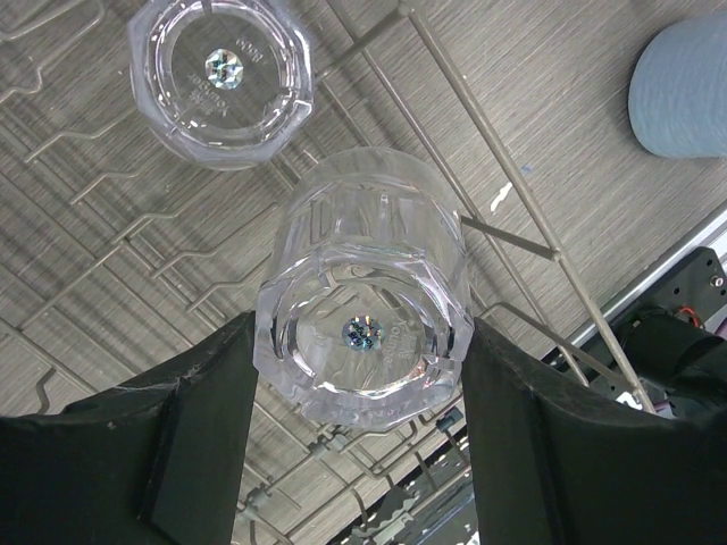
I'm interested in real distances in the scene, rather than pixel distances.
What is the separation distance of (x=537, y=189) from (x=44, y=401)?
1.308 feet

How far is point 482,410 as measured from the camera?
0.112 metres

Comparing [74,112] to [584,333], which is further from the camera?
[584,333]

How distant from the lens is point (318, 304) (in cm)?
13.0

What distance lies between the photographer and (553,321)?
39.6cm

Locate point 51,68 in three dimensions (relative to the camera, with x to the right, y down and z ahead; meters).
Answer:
(-0.182, -0.120, 0.255)

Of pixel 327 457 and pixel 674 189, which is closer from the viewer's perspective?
pixel 327 457

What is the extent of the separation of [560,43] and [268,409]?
0.352 metres

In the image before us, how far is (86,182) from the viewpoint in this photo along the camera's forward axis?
27.6 centimetres

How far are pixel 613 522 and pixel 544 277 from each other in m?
0.344

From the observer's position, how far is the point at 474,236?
0.353 m

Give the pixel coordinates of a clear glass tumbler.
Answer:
(364, 250)

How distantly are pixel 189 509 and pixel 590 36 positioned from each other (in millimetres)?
388

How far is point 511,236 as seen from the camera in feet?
0.690

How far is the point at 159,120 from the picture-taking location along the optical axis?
157 millimetres

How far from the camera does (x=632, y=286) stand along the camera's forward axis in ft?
1.324

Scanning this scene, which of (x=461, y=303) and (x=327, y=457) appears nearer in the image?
(x=461, y=303)

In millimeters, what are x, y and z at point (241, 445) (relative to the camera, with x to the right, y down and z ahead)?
(-34, 48, 123)
